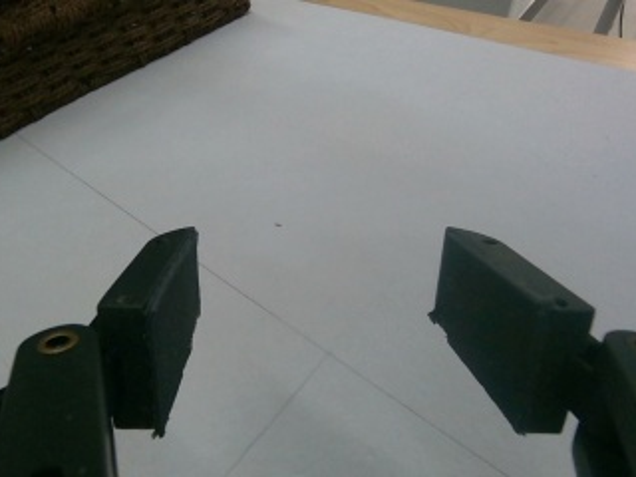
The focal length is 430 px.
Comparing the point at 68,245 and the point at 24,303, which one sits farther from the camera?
the point at 68,245

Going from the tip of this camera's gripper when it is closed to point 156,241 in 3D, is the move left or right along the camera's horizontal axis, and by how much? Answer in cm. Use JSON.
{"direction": "left", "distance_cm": 3.4}

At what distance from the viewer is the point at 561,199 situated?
0.778 ft

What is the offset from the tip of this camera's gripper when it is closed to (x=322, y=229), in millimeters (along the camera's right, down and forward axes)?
(4, -11, 115)

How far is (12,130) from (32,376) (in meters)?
0.315

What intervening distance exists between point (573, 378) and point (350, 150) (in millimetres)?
213

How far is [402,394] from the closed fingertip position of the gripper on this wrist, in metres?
0.085

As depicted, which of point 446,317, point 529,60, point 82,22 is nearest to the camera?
point 446,317

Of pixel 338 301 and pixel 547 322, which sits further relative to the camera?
pixel 338 301

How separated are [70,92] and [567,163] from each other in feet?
1.135

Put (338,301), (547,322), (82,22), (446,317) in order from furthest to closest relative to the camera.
(82,22) → (338,301) → (446,317) → (547,322)

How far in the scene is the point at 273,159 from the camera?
0.878 ft

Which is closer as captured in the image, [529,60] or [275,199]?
[275,199]

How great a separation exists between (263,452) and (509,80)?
0.293 metres

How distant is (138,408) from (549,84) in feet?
1.099

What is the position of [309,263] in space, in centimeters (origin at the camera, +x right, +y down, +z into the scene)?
(-0.5, 1.2, 21.3)

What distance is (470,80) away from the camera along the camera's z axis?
0.320 meters

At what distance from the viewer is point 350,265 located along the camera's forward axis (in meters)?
0.211

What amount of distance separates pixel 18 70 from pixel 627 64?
0.462 m

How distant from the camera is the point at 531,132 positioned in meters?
0.277

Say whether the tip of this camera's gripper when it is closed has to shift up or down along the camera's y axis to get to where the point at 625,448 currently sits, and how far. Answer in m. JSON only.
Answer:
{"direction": "down", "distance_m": 0.020}

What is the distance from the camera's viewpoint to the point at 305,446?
157mm

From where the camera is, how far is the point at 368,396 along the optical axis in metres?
0.169

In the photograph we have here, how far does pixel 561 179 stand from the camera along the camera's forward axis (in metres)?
0.247

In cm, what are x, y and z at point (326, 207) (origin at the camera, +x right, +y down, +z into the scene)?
(0.4, -1.7, 23.8)

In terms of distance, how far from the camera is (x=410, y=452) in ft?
0.510

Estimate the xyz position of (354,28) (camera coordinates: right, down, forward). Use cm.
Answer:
(3.2, -18.6, 38.5)
